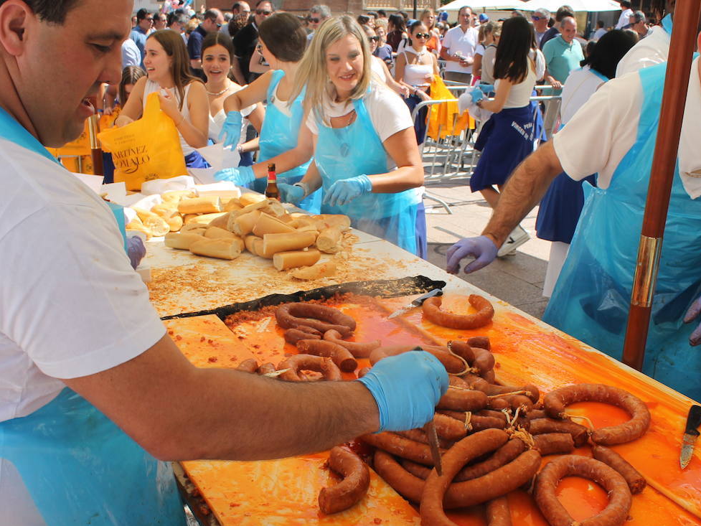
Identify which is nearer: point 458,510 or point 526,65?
point 458,510

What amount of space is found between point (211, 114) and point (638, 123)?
4717 millimetres

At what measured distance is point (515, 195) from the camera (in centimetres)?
331

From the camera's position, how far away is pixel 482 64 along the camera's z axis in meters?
12.1

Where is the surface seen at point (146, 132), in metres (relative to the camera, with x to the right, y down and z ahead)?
(-1.59, -1.01, 5.51)

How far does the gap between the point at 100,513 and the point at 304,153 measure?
158 inches

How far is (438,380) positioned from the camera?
177 cm

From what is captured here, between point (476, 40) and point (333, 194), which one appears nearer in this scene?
point (333, 194)

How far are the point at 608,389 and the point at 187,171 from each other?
14.0 feet

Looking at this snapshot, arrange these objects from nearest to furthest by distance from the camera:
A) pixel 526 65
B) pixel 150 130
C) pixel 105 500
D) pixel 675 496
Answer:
pixel 105 500, pixel 675 496, pixel 150 130, pixel 526 65

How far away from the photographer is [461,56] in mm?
17677

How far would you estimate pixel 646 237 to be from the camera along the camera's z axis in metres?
2.49

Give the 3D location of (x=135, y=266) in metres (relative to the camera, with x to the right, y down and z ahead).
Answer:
(-1.06, 0.02, 3.47)

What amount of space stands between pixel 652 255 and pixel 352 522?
146 cm

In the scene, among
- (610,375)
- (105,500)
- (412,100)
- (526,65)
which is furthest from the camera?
(412,100)

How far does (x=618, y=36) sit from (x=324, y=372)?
16.7 feet

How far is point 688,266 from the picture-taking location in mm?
3029

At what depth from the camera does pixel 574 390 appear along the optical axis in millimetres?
2292

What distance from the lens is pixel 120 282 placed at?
1.20 metres

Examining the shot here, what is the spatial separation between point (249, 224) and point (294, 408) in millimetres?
2583

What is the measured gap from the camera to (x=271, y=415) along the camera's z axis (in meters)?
1.38

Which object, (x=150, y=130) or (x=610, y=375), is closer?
(x=610, y=375)

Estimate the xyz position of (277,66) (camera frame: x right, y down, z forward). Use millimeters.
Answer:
(-631, -1686, 6147)
